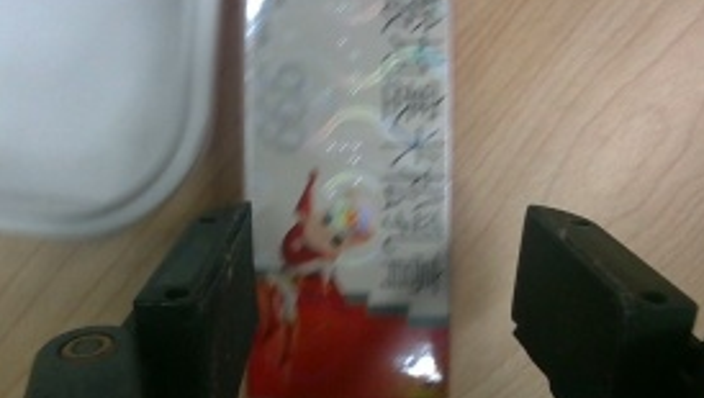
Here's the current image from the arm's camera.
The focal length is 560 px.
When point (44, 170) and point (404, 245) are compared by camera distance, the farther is point (44, 170).
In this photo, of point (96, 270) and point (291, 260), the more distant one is point (96, 270).
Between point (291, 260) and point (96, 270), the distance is 0.05 m.
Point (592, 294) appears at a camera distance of 0.08 m.
